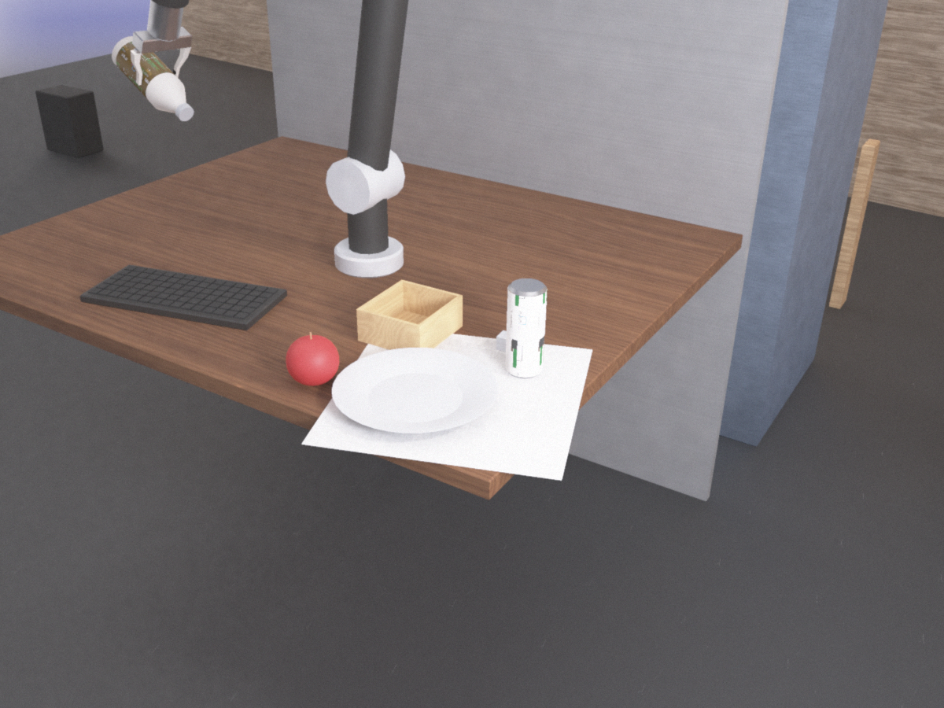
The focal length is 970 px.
1. Tell me whether the spot at (836,67) is closer to the camera than the bin at (412,310). (Y/N)
N
2. Is it more than 300 centimetres from the camera to the keyboard at (186,296)? (Y/N)
N
3. Which is farther out, the spot at (286,315) or the plate at (414,390)?
the spot at (286,315)
4. Assess if the can at (525,327) is at a larger distance from the camera than the spot at (206,407). (Y/N)
N
5. How far is the can at (525,327) to the plate at (414,390)? No need to be exact. Spell it out.
seventeen centimetres
